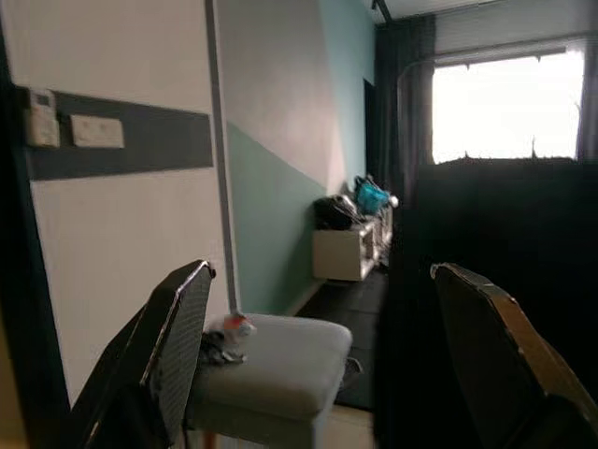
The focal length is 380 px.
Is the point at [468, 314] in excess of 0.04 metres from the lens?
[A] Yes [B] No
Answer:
[A] Yes
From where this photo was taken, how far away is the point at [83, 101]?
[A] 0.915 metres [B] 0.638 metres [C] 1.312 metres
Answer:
[A] 0.915 metres
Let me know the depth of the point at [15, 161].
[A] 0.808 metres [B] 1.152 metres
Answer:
[A] 0.808 metres
